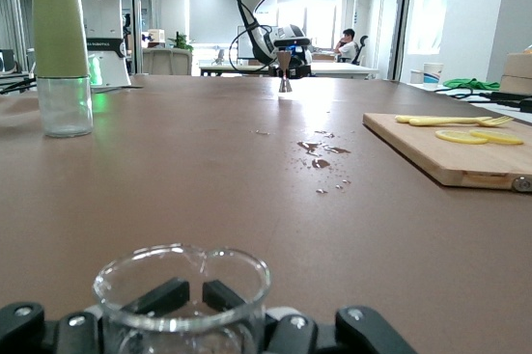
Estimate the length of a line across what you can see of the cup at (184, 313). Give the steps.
Real size ≈ 4.9 cm
Edges: (103, 313), (264, 313)
Size in pixels = 264 - 103 = 161 px
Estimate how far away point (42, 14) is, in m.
0.489
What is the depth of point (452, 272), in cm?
21.5
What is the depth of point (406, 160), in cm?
43.7
